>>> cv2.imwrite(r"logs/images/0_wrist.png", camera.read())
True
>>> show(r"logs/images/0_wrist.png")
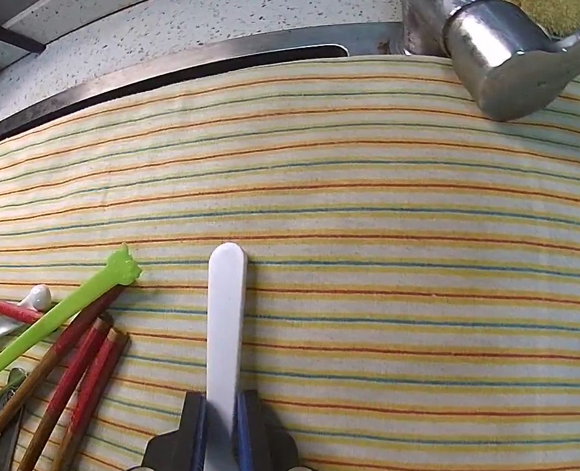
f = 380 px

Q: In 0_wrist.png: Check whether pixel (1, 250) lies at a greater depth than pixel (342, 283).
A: yes
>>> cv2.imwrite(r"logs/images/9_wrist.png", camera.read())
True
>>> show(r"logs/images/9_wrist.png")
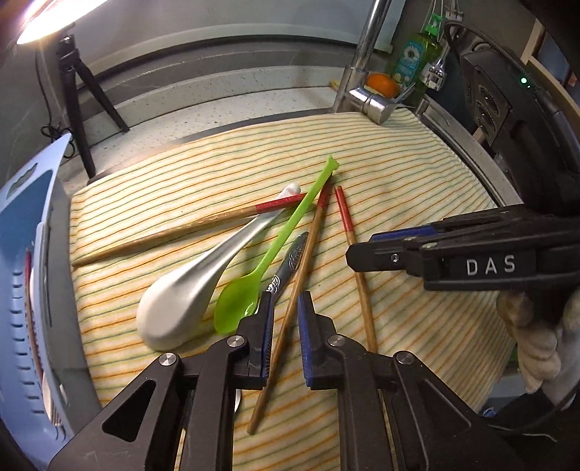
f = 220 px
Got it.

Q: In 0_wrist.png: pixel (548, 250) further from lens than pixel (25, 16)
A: no
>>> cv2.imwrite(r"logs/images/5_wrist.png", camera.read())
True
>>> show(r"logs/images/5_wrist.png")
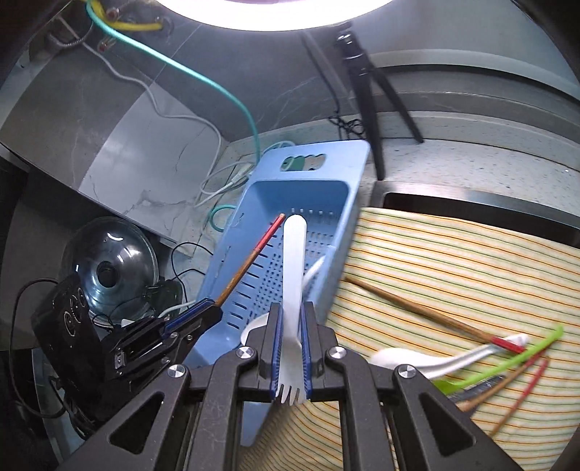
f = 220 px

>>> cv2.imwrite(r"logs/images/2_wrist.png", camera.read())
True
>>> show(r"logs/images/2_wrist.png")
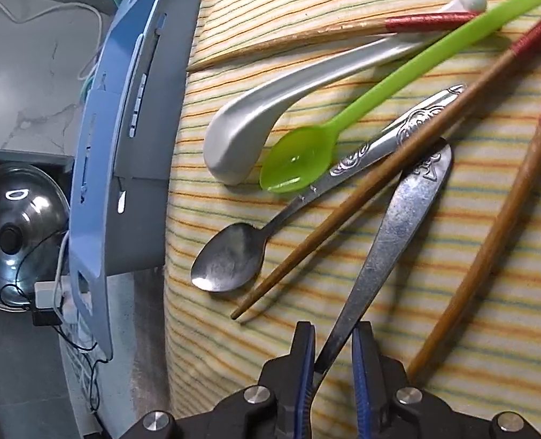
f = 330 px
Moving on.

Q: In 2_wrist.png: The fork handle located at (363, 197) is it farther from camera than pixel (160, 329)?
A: no
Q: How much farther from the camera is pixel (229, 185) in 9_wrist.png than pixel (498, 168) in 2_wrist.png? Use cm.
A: 9.4
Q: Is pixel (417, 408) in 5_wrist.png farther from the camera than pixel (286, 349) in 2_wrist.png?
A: no
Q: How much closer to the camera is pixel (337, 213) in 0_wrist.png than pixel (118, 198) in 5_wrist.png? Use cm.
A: 21.3
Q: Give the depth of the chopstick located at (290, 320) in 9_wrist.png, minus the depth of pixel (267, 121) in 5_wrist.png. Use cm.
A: -26.6
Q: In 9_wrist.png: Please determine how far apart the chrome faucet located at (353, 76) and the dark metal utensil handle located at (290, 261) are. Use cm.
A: 28.1
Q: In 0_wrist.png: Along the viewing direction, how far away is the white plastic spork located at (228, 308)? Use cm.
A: 12.1
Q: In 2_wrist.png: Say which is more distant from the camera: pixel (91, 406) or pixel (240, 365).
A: pixel (91, 406)
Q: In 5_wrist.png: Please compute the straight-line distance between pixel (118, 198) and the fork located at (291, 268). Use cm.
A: 42.9
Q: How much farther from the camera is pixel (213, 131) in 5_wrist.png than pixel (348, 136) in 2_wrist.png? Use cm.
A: 35.0
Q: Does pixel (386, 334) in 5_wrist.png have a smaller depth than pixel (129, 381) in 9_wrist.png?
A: no
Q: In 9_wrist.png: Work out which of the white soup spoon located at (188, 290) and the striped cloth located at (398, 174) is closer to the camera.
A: white soup spoon
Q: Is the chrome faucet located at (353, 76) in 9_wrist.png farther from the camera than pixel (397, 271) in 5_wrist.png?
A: yes
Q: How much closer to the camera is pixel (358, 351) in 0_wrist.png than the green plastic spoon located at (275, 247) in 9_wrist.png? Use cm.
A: 3.6
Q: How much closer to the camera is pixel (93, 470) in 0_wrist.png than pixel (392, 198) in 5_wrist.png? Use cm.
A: 16.1
